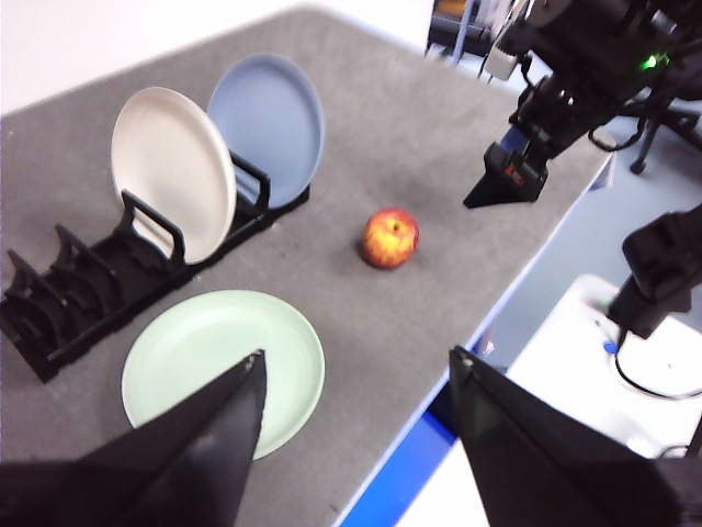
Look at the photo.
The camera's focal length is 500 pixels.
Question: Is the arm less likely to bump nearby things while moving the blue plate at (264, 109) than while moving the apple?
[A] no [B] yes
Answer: [A] no

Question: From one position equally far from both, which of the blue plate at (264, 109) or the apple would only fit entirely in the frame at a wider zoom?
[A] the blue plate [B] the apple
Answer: [A] the blue plate

